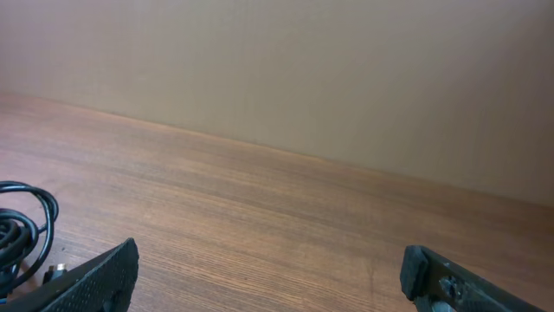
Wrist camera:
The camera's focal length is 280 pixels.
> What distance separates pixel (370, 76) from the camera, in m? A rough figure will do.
0.55 meters
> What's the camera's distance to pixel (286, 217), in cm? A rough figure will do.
42 centimeters
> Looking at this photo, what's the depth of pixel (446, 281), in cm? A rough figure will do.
8 centimeters
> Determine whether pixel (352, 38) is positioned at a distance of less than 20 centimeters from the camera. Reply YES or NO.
NO
